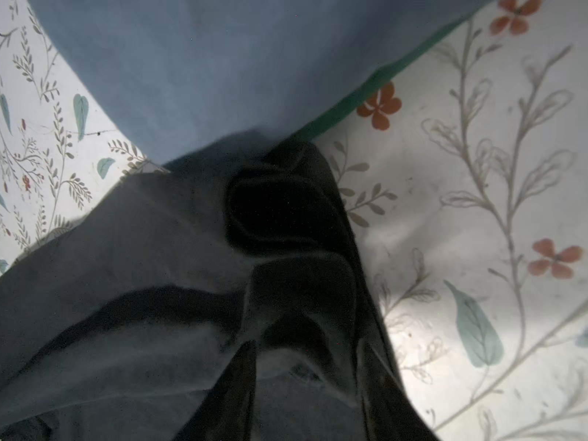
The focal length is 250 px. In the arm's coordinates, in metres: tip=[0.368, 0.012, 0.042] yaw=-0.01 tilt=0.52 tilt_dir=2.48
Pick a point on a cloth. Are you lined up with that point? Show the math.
Cloth: at (195, 72)
Going straight down, the gripper lands at: (330, 313)
Error right in the image ≈ -0.023 m
Error up in the image ≈ 0.091 m
Image right, in the arm's axes = (cos(yaw), sin(yaw)) = (cos(-0.01), sin(-0.01)) = (1.000, -0.010)
Image up, in the arm's axes = (-sin(yaw), cos(yaw)) = (0.010, 1.000)
Move = error right · image right + error up · image up = -0.023 · (1.000, -0.010) + 0.091 · (0.010, 1.000) = (-0.022, 0.091) m
New position = tip + move = (0.368, 0.012) + (-0.022, 0.091) = (0.346, 0.103) m
Length of the move = √((-0.022)² + 0.091²) = 0.094 m
Lined up (within 0.02 m)? 0.094 ≥ 0.02, so no
